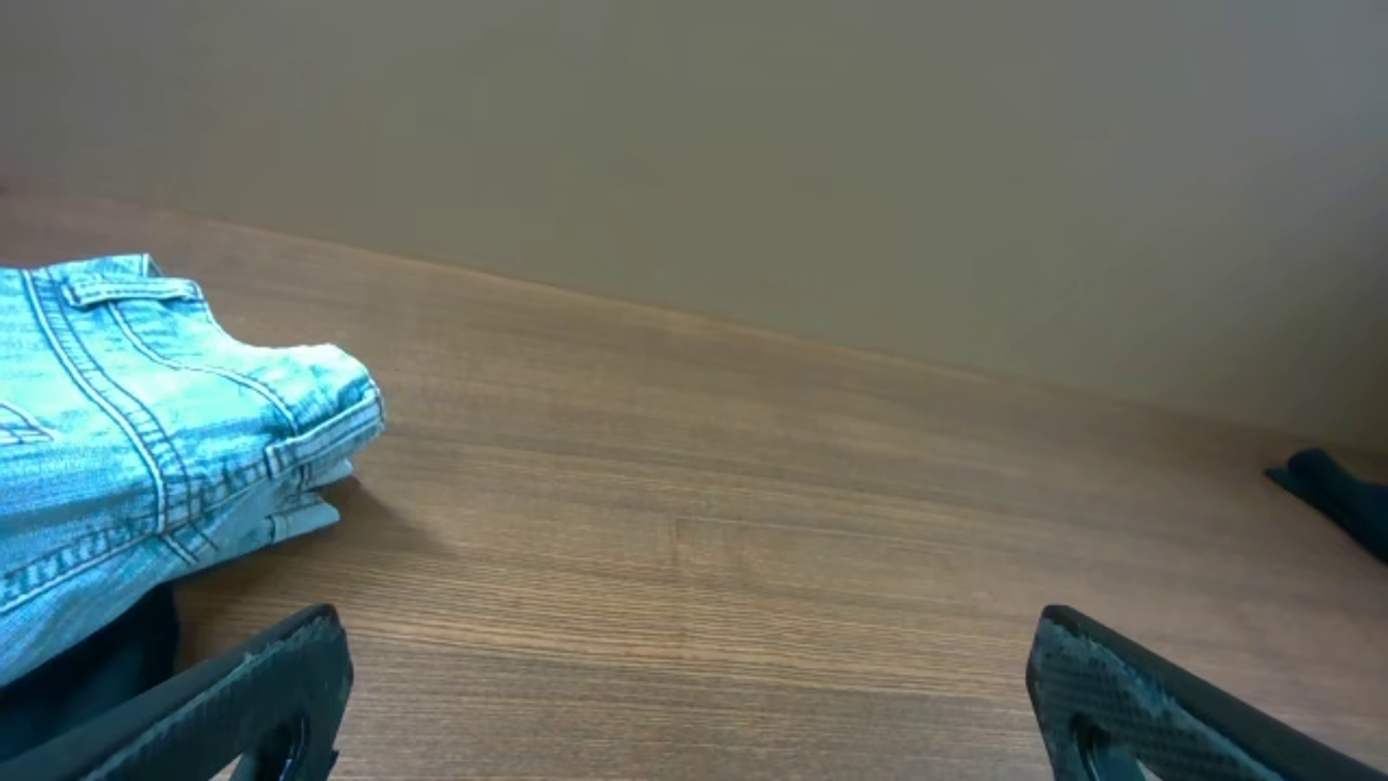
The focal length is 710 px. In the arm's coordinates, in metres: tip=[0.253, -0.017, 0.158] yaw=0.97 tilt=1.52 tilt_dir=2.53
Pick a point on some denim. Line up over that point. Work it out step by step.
Denim: at (181, 430)
Spot straight below the gripper: below the image
Error right in the image ~ -0.155 m
Error up in the image ~ 0.131 m
Image right, in the arm's axes = (cos(yaw), sin(yaw)) = (cos(0.97), sin(0.97)) = (0.565, 0.825)
Image up, in the arm's axes = (-sin(yaw), cos(yaw)) = (-0.825, 0.565)
Move = error right * image right + error up * image up = -0.155 * (0.565, 0.825) + 0.131 * (-0.825, 0.565) = (-0.196, -0.054) m
New position = tip + move = (0.253, -0.017) + (-0.196, -0.054) = (0.057, -0.071) m
Length of the move = sqrt((-0.196)**2 + (-0.054)**2) = 0.203 m
Lined up already (within 0.02 m)? 0.203 >= 0.02, so no
